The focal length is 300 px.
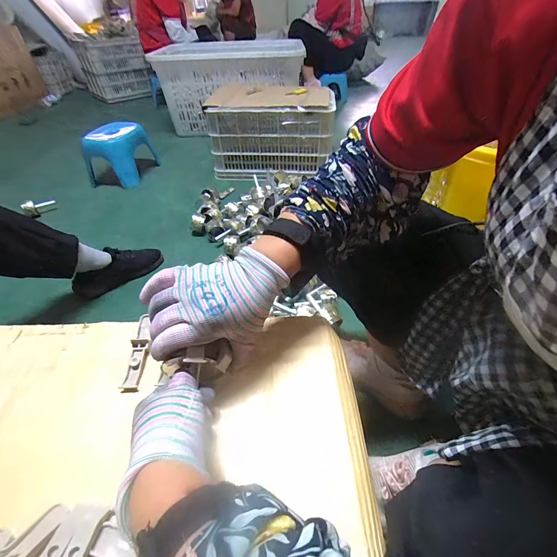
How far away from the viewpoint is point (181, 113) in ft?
5.455

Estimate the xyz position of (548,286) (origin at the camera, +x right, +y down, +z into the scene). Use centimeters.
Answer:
(13.5, 0.4, 14.7)

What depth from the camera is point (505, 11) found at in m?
0.197

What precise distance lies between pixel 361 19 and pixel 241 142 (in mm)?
1680

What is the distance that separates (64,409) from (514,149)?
47.4 centimetres

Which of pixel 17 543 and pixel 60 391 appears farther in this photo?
pixel 60 391

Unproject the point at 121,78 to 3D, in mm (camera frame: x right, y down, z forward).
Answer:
(-1189, -1511, 2232)

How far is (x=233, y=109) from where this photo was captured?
113.0 cm

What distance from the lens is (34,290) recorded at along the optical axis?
0.844 m

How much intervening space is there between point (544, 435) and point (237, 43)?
2.270m

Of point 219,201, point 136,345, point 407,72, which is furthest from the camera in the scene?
point 219,201

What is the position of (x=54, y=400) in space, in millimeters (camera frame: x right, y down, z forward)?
(-246, 133, 324)

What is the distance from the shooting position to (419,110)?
0.823ft

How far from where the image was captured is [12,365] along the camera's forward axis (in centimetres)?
35.6

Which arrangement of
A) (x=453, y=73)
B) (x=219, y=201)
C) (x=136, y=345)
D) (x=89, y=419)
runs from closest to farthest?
(x=453, y=73)
(x=89, y=419)
(x=136, y=345)
(x=219, y=201)

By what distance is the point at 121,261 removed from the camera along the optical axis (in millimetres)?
831

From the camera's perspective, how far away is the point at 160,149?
152.8 centimetres

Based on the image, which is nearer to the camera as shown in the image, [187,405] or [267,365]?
[187,405]

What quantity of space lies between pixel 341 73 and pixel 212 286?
2496mm

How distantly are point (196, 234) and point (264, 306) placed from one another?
78.0cm

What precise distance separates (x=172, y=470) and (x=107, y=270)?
2.507 ft

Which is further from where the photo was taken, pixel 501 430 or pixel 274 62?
pixel 274 62

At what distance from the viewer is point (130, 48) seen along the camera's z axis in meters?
2.147
